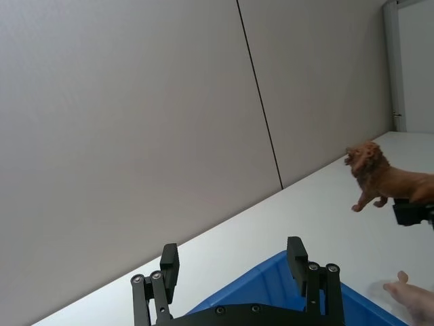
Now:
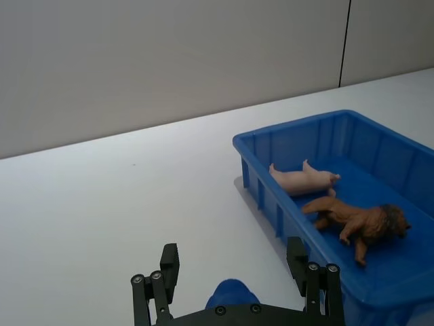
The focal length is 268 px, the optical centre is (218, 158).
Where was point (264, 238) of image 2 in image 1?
out of view
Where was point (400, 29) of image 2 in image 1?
[317, 126]
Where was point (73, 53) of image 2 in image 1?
out of view
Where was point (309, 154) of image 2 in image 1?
hidden
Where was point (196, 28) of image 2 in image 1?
[123, 181]
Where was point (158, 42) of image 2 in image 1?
[84, 206]
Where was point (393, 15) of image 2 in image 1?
[307, 117]
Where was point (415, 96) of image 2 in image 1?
[352, 187]
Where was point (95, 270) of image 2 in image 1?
out of view
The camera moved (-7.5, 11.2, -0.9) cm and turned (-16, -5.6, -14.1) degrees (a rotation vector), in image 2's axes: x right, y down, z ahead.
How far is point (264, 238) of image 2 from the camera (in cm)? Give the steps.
Match in image 1: out of view, so can't triangulate
Depth by eye: about 28.5 cm
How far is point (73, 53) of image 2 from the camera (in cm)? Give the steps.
Match in image 1: out of view, so can't triangulate
Depth by eye: about 46.3 cm
